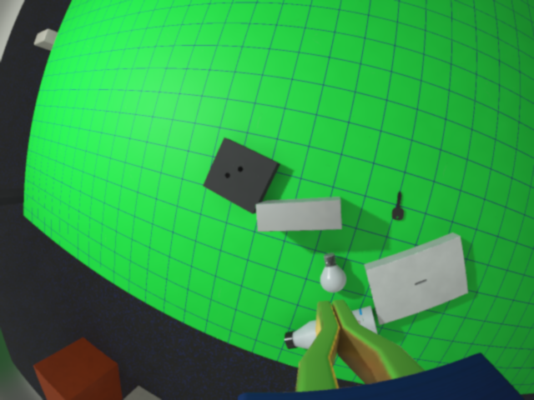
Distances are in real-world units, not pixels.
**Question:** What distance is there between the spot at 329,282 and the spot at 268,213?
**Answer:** 13.1 cm

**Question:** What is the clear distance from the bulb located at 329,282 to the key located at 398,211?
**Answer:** 10.1 cm

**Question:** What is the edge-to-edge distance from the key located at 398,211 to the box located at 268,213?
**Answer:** 7.7 cm

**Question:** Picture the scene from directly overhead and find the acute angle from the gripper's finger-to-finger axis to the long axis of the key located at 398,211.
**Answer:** 85 degrees

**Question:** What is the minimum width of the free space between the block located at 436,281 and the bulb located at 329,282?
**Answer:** 3.1 cm

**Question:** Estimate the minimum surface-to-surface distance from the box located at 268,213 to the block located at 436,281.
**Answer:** 7.7 cm

